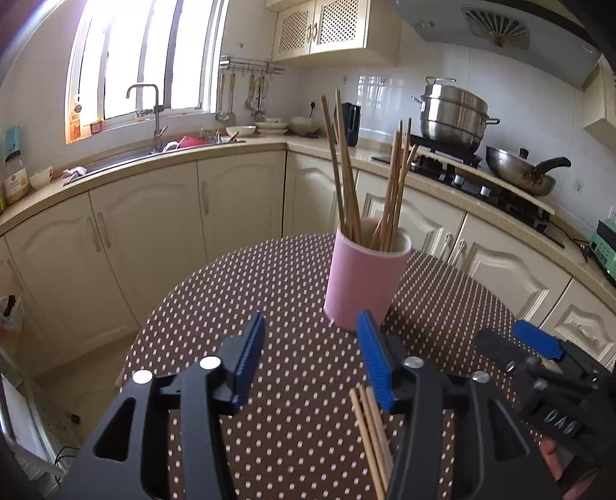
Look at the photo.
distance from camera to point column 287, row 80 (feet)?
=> It's roughly 4.4 ft from the lens.
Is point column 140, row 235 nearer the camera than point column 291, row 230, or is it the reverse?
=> Pretty sure it's point column 140, row 235.
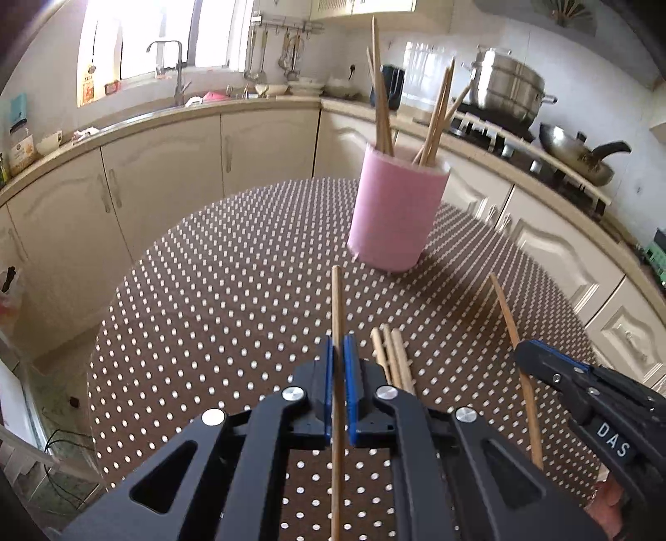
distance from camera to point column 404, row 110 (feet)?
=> It's roughly 3.9 ft from the lens.
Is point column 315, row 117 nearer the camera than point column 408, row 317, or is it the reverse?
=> Pretty sure it's point column 408, row 317.
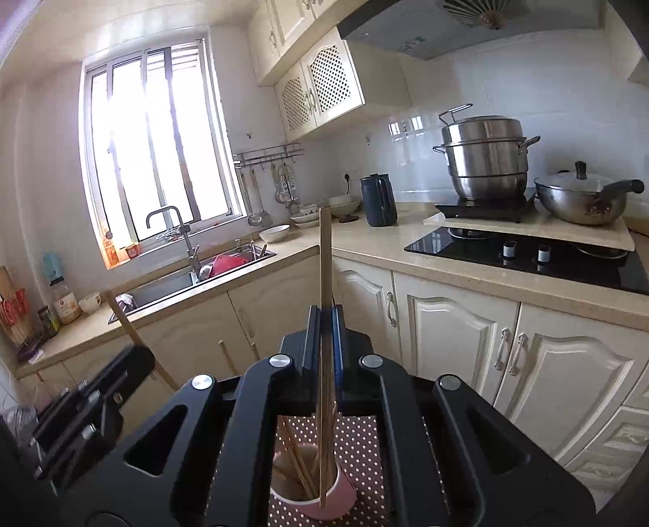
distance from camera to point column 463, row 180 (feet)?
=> It's roughly 2.1 ft from the lens.
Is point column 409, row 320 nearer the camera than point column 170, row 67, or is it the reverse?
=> Pretty sure it's point column 409, row 320.
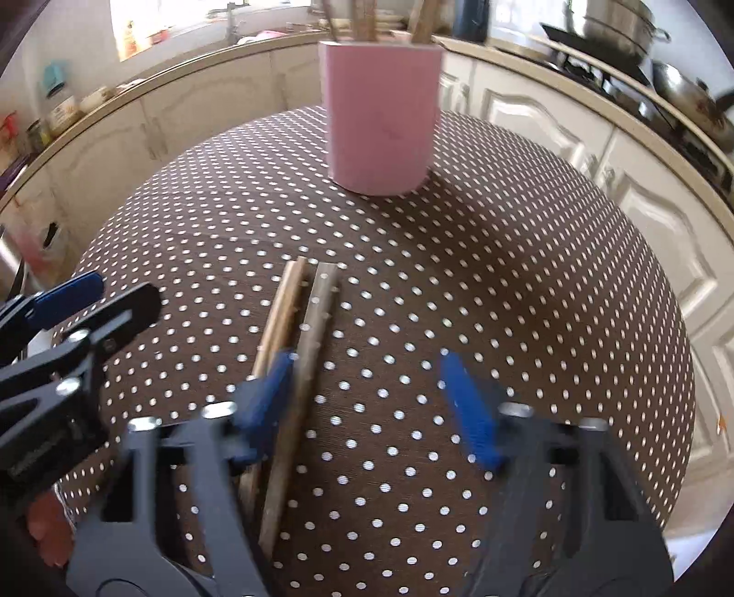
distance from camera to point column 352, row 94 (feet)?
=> It's roughly 0.5 ft from the lens.
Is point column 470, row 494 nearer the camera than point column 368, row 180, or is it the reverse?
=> Pretty sure it's point column 470, row 494.
